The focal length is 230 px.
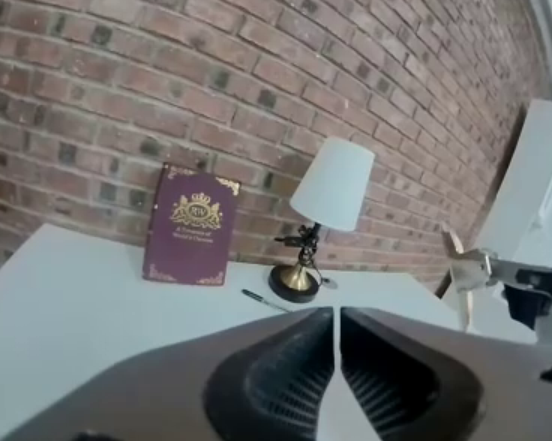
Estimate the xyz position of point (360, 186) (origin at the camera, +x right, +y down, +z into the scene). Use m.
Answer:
(0.177, -0.070, 0.446)

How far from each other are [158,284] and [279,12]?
0.608 m

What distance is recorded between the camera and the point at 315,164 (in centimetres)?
45.1

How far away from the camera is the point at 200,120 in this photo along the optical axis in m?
0.445

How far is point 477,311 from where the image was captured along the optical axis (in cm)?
90.8

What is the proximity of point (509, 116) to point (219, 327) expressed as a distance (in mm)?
1557

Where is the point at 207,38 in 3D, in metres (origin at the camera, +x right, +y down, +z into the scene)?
(-0.154, -0.350, 0.370)

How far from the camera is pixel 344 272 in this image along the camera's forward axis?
74.3 centimetres

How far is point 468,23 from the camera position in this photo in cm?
44.2

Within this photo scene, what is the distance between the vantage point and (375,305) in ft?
1.980

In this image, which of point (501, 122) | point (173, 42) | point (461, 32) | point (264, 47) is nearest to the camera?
point (173, 42)

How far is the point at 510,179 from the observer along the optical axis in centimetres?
79.4

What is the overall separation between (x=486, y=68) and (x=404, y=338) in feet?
3.838

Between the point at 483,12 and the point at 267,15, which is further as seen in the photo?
the point at 483,12

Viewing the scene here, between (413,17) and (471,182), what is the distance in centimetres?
82.4

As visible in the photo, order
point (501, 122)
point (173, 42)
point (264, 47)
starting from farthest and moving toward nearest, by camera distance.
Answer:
point (501, 122) > point (264, 47) > point (173, 42)

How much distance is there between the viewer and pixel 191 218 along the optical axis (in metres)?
0.449

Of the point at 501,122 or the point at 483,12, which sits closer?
the point at 483,12

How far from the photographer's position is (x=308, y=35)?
40.6cm

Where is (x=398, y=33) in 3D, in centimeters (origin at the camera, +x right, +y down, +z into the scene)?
(31.3, -52.0, 43.5)

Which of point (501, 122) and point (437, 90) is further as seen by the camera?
point (501, 122)

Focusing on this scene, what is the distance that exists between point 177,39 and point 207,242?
0.403 m

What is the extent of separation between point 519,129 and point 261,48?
157.6cm
